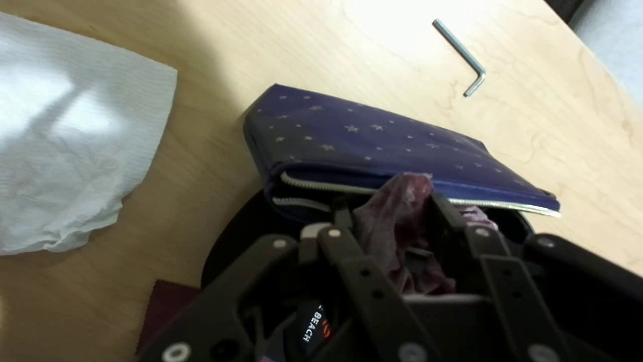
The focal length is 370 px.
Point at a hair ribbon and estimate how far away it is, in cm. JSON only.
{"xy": [390, 220], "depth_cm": 15.5}
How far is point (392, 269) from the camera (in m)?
0.149
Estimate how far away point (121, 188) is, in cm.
25.5
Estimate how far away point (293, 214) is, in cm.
16.8
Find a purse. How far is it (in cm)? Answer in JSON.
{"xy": [346, 130], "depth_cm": 20.6}
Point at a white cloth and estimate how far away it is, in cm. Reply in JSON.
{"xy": [86, 136], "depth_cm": 25.8}
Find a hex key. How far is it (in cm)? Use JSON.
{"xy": [459, 48], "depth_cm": 26.9}
